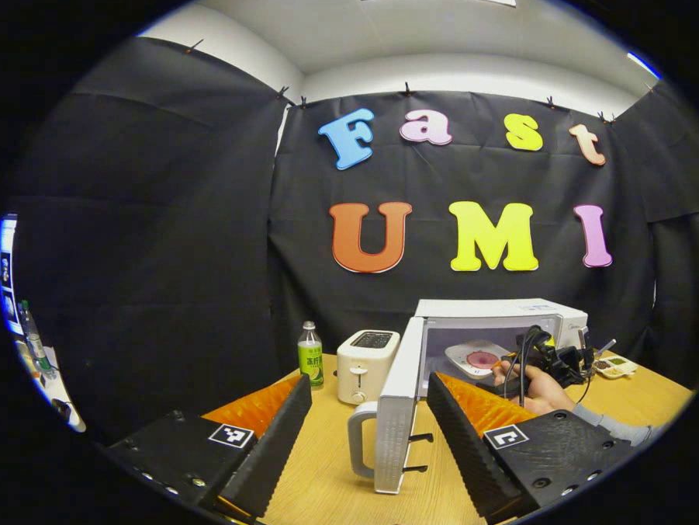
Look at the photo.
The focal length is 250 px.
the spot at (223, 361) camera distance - 76 centimetres
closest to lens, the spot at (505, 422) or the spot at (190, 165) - the spot at (505, 422)
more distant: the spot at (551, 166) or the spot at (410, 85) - the spot at (410, 85)
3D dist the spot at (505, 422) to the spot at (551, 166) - 116 centimetres
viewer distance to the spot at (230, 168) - 82 centimetres
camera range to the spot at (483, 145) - 82 centimetres
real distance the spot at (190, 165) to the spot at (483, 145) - 114 centimetres
